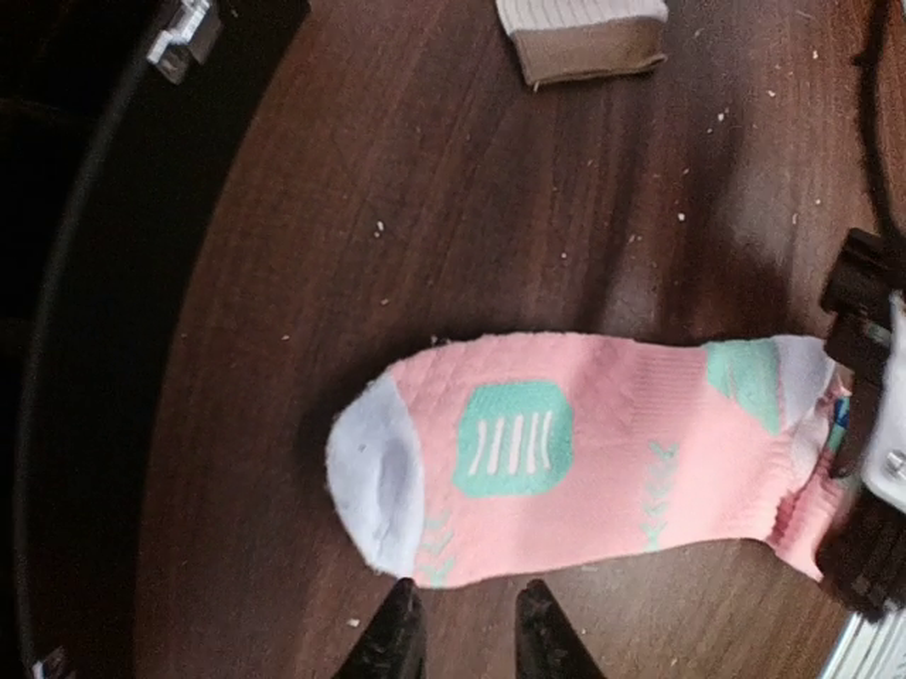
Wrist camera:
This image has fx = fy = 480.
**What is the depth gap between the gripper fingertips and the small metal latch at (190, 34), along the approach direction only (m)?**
0.068 metres.

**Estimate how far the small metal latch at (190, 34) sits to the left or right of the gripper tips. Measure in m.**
0.082 metres left.

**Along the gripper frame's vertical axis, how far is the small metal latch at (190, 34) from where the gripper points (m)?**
0.130 metres up.

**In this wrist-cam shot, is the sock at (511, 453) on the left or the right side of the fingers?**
Right.

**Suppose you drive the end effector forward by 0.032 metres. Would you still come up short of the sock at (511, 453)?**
Yes.

